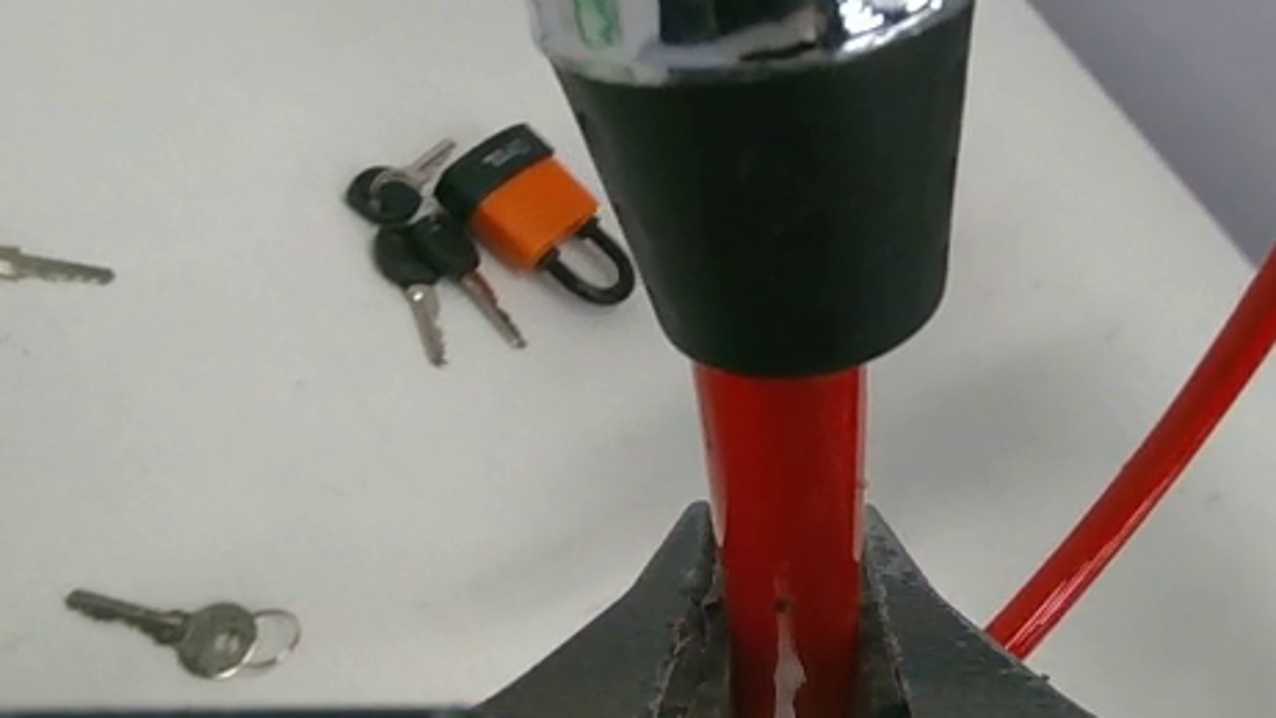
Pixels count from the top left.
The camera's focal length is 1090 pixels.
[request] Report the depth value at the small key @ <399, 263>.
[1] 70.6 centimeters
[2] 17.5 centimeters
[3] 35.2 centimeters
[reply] [3] 35.2 centimeters
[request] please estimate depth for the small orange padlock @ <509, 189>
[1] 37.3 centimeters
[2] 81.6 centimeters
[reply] [1] 37.3 centimeters
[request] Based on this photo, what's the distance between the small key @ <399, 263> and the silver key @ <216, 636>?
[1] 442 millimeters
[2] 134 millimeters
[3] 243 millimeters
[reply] [2] 134 millimeters
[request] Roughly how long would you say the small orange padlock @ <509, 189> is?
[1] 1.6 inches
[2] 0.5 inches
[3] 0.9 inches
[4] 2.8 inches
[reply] [4] 2.8 inches
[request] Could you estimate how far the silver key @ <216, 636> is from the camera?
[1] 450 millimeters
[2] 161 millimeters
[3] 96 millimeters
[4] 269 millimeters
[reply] [4] 269 millimeters
